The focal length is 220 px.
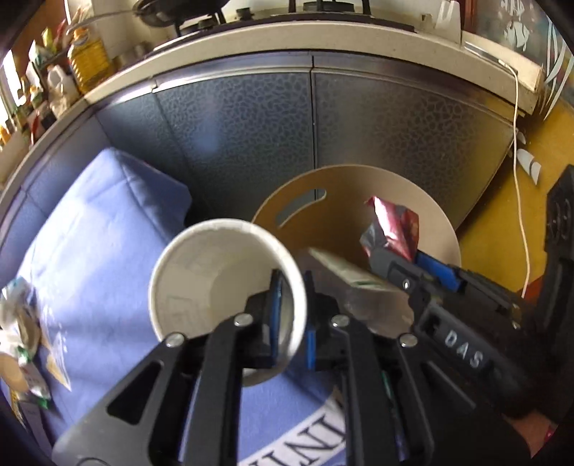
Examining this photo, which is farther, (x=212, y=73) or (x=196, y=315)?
(x=212, y=73)

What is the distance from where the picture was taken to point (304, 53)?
26.1 centimetres

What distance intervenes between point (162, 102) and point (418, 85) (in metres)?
0.529

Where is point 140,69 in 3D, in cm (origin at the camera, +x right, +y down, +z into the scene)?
(-32.9, -34.5, 30.7)

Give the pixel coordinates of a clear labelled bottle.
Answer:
(352,287)

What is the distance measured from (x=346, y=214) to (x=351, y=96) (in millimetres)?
188

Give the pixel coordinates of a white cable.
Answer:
[516, 184]

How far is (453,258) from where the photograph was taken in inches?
6.96

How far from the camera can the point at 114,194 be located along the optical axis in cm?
20.6

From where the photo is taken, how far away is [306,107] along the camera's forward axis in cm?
33.9

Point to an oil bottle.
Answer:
(86, 61)

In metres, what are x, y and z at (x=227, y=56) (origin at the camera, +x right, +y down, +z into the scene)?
(-0.109, -0.292, 0.286)

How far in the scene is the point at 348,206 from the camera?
292 mm

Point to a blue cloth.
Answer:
[90, 233]

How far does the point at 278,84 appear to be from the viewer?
0.317 meters

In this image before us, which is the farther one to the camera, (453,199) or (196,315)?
(453,199)

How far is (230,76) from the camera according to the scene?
0.322m

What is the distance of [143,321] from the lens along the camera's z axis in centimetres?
12.5

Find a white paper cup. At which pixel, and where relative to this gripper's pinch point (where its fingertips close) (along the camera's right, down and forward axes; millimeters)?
(215, 280), offset (-47, -1, 2)

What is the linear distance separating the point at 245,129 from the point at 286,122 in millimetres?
94

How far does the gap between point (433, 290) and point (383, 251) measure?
0.054 metres
